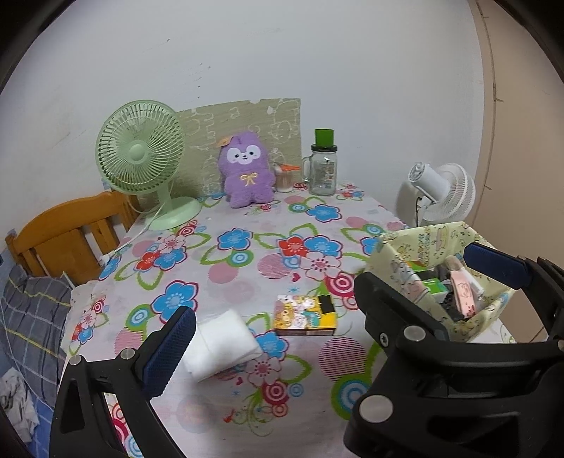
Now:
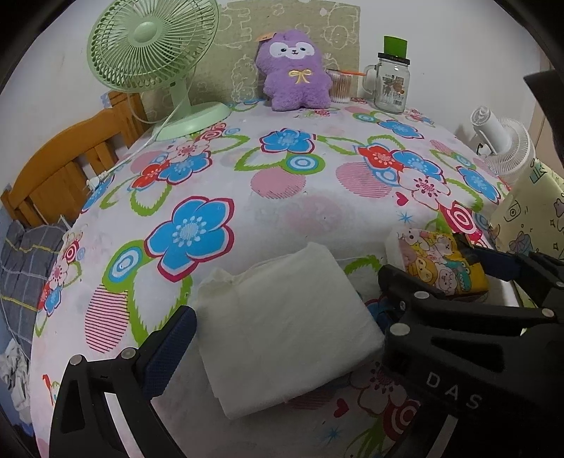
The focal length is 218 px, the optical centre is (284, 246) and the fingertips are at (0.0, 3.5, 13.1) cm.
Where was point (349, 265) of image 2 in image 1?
[252, 318]
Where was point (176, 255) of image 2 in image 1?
[169, 313]
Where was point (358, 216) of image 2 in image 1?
[262, 292]
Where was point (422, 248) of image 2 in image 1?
[292, 305]
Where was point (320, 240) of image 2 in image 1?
[237, 307]
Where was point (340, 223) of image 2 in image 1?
[252, 296]
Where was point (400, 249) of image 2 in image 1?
[274, 306]
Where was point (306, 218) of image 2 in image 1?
[234, 294]
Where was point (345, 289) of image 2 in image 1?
[241, 327]
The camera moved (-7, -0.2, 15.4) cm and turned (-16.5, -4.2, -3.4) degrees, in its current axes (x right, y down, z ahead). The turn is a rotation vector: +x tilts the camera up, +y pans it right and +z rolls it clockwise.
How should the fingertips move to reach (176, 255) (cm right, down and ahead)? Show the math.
In image 1: (169, 313)
Lens distortion: too large to triangulate
Estimated depth: about 15.6 cm
Right of the camera: about -8.5 cm
Down from the camera: about 0.7 cm
From the fingertips = (right, down, depth) - fingertips = (-8.5, 0.7, 15.6) - (0.0, 3.5, 13.1) = (-8.5, -2.8, 2.5) cm
Would closing now pinch that exact spot? no
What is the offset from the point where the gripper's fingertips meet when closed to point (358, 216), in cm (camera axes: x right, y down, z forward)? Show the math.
In image 1: (262, 292)
Lens distortion: small
Corrected for the turn = (262, 292) rotated by (16.5, 4.2, 3.4) degrees = (278, 228)
Parallax in x = 278 - 358 = -80 px
Pixels from centre = 278 - 284 = -6 px
Depth = (focal length * move right - pixels from centre * move ahead) / parallax = (218 * (-7) - (-6) * 15.4) / (-80) = (-1526 - (-92.4)) / (-80) = -1433.6 / (-80) = 17.9 cm
Right of the camera: about 6.4 cm
Down from the camera: about -2.6 cm
From the fingertips = (right, down, depth) - fingertips = (6.4, -2.6, 17.9) - (0.0, 3.5, 13.1) = (6.4, -6.1, 4.8) cm
Would closing now pinch that exact spot? no
